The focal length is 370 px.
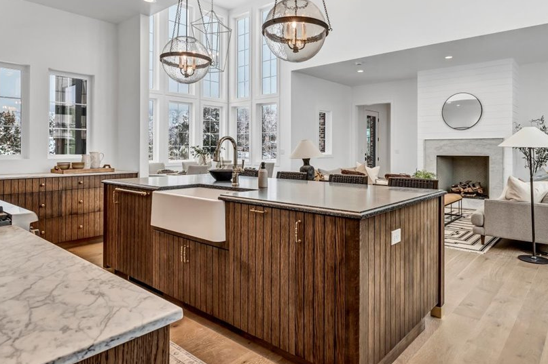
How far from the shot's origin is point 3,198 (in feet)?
13.3

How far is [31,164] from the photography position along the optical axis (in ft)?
15.6

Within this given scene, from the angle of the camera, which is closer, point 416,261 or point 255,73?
point 416,261

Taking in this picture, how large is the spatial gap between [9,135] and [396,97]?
7.64 m

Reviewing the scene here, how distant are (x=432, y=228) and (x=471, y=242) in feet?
8.23

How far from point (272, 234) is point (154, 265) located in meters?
1.34

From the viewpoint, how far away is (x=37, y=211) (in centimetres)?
425

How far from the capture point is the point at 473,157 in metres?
7.57

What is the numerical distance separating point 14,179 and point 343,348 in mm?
3932

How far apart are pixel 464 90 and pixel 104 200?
6564 mm

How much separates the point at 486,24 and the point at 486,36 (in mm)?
177

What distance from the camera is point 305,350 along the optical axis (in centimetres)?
196

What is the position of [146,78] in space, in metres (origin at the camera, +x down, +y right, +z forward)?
(-1.41, -1.71, 4.94)

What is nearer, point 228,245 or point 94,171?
point 228,245

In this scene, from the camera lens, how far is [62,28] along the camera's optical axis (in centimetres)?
483

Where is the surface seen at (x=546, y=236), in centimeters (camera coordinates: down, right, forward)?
(58, 292, 385)

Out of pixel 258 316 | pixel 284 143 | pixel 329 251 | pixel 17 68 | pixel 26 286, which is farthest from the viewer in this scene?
pixel 284 143

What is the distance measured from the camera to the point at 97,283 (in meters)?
0.84

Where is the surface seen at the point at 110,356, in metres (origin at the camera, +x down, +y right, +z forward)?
(0.29, -0.28, 0.66)

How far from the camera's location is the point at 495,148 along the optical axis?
6546 mm

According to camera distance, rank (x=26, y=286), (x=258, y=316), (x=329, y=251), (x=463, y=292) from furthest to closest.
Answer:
(x=463, y=292) → (x=258, y=316) → (x=329, y=251) → (x=26, y=286)

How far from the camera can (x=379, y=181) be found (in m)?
6.83

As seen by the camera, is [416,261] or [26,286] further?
[416,261]
